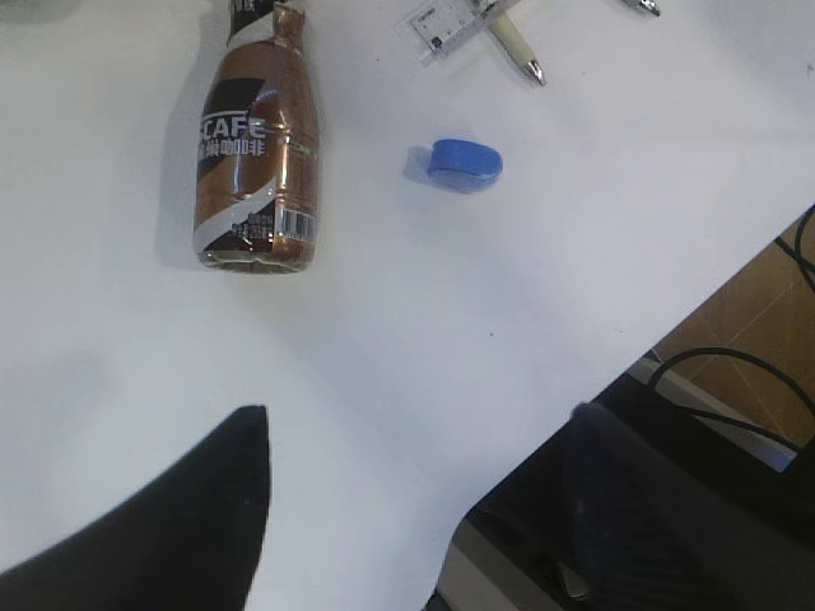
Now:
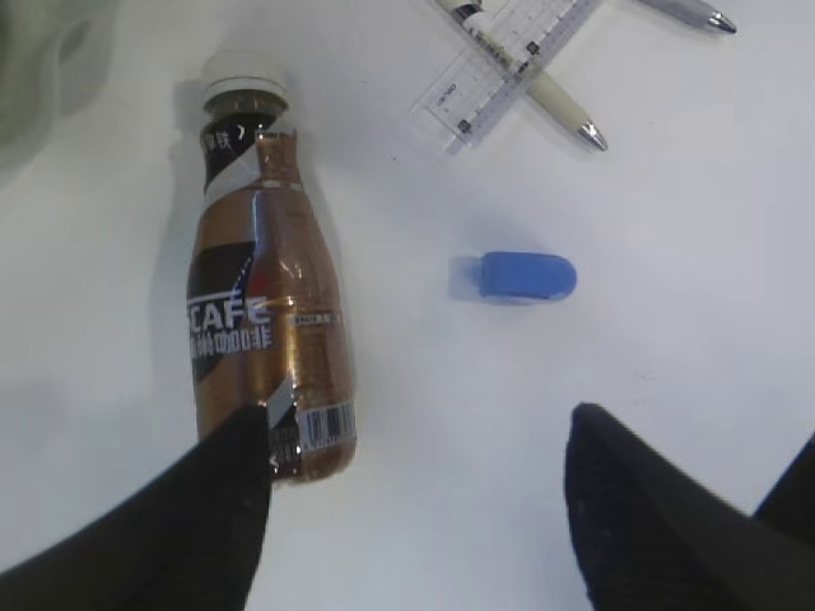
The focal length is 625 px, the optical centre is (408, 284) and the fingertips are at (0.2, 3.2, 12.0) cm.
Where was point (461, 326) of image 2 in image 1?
[408, 197]
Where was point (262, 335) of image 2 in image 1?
[258, 146]
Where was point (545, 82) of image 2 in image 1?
[505, 21]
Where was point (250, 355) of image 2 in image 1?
[246, 158]
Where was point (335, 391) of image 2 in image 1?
[306, 205]
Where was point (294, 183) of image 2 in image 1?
[297, 49]
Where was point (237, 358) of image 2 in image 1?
[236, 159]
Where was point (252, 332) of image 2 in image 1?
[251, 143]
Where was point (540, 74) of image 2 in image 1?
[502, 15]
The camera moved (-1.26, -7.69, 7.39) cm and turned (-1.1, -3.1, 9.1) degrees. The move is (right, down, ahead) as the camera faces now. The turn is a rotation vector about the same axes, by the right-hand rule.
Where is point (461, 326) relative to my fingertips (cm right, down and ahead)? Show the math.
Same point in image 1: (408, 197)
Lens distortion: small
With the camera's turn undone = (408, 197) rotated by (1.1, 3.1, -9.1) degrees = (427, 183)
Parallax in y = 183 − 326 = -143 px
Pixels from centre = 183 − 284 = -101 px
Depth = (focal length × move down − pixels from centre × move ahead) / parallax = (625 × (-7.69) − (-101) × 7.39) / (-143) = (-4806.25 − (-746.39)) / (-143) = -4059.86 / (-143) = 28.4 cm
Right of the camera = (x − centre x) × depth / focal length = (461 − 408) × 28.4 / 625 = 2.4 cm
Down from the camera = (y − centre y) × depth / focal length = (326 − 284) × 28.4 / 625 = 1.9 cm
Offset = (right, down, depth) − fingertips = (2.4, 1.9, 28.4) − (0.2, 3.2, 12.0) = (2.2, -1.3, 16.4) cm
Between the fingers? no
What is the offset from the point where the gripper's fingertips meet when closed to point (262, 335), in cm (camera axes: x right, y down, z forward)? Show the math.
Same point in image 1: (258, 146)
Lens distortion: small
With the camera's turn undone = (258, 146) rotated by (1.1, 3.1, -9.1) degrees = (272, 158)
Parallax in y = 158 − 335 = -177 px
Pixels from centre = 158 − 284 = -126 px
Depth = (focal length × move down − pixels from centre × move ahead) / parallax = (625 × (-7.69) − (-126) × 7.39) / (-177) = (-4806.25 − (-931.14)) / (-177) = -3875.11 / (-177) = 21.9 cm
Right of the camera = (x − centre x) × depth / focal length = (262 − 408) × 21.9 / 625 = -5.1 cm
Down from the camera = (y − centre y) × depth / focal length = (335 − 284) × 21.9 / 625 = 1.8 cm
Offset = (right, down, depth) − fingertips = (-5.1, 1.8, 21.9) − (0.2, 3.2, 12.0) = (-5.3, -1.4, 9.9) cm
Between the fingers? no
